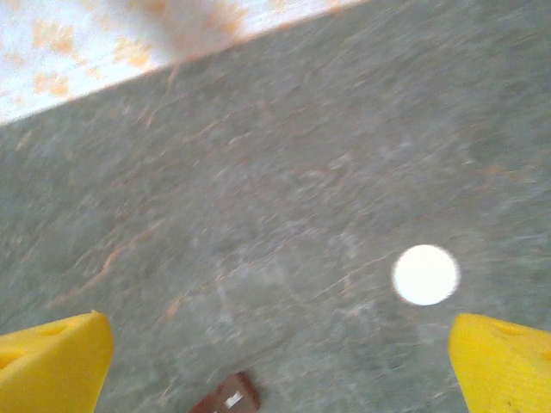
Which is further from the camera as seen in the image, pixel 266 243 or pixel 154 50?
pixel 154 50

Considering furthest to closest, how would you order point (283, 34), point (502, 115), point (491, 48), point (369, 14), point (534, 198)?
1. point (283, 34)
2. point (369, 14)
3. point (491, 48)
4. point (502, 115)
5. point (534, 198)

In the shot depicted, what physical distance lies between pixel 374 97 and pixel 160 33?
295 mm

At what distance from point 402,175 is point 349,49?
7.06 inches

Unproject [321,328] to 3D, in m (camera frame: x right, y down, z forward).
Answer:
(0.041, 0.121, 0.326)

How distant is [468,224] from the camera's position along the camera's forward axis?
0.32 m

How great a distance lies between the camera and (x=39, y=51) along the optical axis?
449mm

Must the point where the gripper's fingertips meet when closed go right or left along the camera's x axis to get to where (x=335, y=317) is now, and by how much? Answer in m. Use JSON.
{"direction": "right", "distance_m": 0.054}

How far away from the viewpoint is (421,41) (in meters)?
0.39

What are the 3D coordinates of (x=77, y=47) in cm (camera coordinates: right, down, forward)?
(-27.4, -21.2, 45.2)

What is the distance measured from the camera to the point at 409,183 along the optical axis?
34.4 cm

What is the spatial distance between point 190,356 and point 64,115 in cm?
42.7

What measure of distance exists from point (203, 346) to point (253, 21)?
1.341 ft

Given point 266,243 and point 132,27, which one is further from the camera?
point 132,27

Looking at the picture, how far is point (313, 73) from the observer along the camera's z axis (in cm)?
41.9

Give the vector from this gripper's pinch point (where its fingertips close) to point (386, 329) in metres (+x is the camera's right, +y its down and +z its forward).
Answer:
(0.099, 0.082, 0.216)

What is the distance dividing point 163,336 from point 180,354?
2.9 cm

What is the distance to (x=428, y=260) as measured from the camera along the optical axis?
25.3 cm

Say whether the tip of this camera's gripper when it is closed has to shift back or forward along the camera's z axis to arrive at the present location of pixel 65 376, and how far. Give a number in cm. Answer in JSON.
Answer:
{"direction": "back", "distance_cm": 1.9}

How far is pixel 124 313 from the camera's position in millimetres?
391

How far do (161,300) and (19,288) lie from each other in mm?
224

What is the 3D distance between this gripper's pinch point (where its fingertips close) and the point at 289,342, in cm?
25.8

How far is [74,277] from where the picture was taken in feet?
1.40

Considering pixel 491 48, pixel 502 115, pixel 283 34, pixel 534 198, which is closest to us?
pixel 534 198

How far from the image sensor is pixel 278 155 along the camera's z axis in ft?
1.30

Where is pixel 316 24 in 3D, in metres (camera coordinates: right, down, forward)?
(0.049, -0.237, 0.442)

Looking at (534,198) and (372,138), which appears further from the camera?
(372,138)
